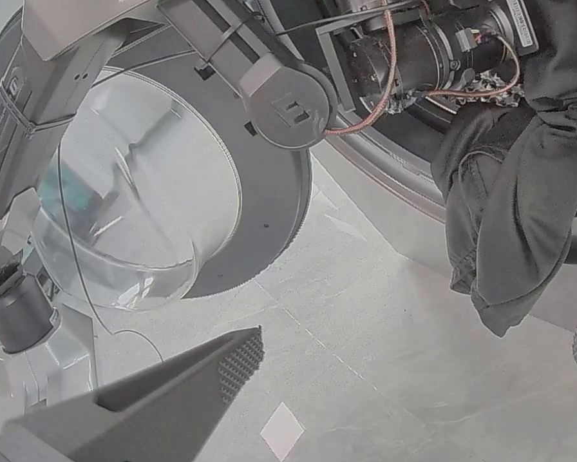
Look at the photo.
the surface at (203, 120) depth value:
35 cm
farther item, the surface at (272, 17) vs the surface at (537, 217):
the surface at (272, 17)
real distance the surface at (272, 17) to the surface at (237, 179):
19 cm
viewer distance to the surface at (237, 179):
40 cm
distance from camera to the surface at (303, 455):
57 cm
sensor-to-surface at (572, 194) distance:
17 cm
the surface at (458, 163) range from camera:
27 cm
